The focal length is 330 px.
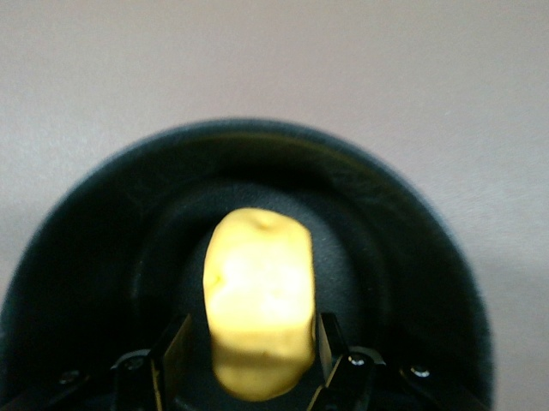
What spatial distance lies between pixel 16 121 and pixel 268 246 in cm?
18.7

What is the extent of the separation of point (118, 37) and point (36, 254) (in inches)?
6.20

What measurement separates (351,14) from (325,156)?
0.134 metres

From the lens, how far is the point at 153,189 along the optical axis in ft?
0.531

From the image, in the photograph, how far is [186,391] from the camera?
0.654 ft

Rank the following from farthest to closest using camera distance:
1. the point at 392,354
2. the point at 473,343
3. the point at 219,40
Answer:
1. the point at 219,40
2. the point at 392,354
3. the point at 473,343

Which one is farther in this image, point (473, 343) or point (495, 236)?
point (495, 236)

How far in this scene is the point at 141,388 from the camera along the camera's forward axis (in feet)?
0.311

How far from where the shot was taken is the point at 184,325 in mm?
145

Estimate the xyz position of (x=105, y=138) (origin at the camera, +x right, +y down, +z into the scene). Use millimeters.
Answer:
(-108, -43, 208)

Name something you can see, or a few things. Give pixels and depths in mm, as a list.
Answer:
- potato (257, 300): 146 mm

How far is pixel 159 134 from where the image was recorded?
0.209 metres

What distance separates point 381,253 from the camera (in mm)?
188

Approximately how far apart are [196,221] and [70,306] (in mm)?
78

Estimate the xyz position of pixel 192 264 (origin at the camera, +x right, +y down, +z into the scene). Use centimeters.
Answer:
(-5.1, 3.5, 20.2)

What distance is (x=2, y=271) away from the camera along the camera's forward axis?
0.674 feet

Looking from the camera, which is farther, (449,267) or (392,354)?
(392,354)

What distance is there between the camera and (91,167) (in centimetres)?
20.7
